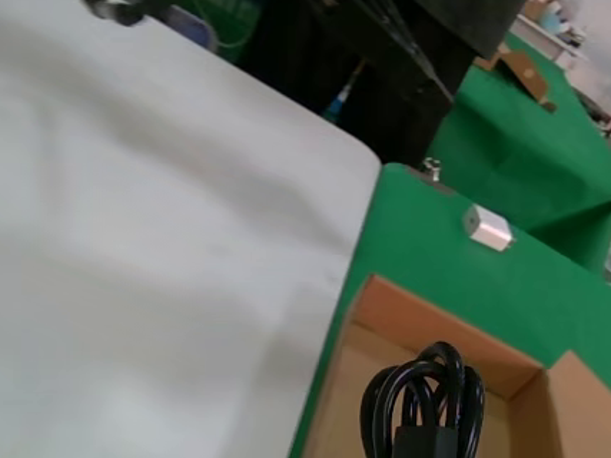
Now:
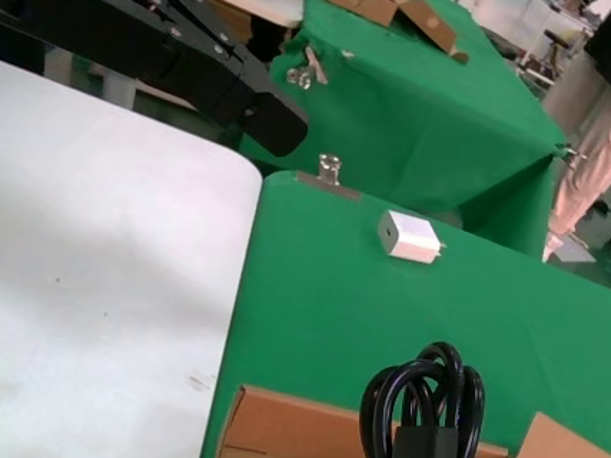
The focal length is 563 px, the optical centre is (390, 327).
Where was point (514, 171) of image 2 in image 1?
[581, 209]
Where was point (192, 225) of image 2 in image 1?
[331, 184]
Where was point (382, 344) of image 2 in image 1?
[458, 293]
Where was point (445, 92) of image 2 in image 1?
[531, 131]
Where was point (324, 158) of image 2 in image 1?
[428, 160]
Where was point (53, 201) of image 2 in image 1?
[245, 148]
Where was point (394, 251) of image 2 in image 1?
[474, 235]
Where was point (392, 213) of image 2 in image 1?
[477, 207]
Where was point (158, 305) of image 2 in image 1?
[308, 228]
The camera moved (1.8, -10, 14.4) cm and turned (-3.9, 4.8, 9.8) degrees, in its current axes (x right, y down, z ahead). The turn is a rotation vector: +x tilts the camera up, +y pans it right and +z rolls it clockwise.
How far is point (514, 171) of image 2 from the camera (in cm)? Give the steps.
Match in image 1: (581, 209)
Lens distortion: small
With the camera's turn undone = (581, 209) rotated by (3.9, -4.8, -9.8) degrees = (507, 145)
Parallax in y = 145 - 171 = -26 px
Pixels from centre = 145 - 327 = -182 px
Depth = (focal length * move down - pixels from centre * move ahead) / parallax = (563 * (-10) - (-182) * 14.4) / (-26) = (-5630 - (-2620.8)) / (-26) = -3009.2 / (-26) = 115.7 cm
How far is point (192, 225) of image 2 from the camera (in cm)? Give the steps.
Match in image 1: (331, 184)
Lens distortion: small
With the camera's turn undone = (331, 184) rotated by (3.9, -4.8, -9.8) degrees = (254, 157)
Parallax in y = 157 - 225 = -68 px
Pixels from centre = 157 - 327 = -170 px
Depth = (focal length * move down - pixels from centre * move ahead) / parallax = (563 * (-10) - (-170) * 14.4) / (-68) = (-5630 - (-2448)) / (-68) = -3182 / (-68) = 46.8 cm
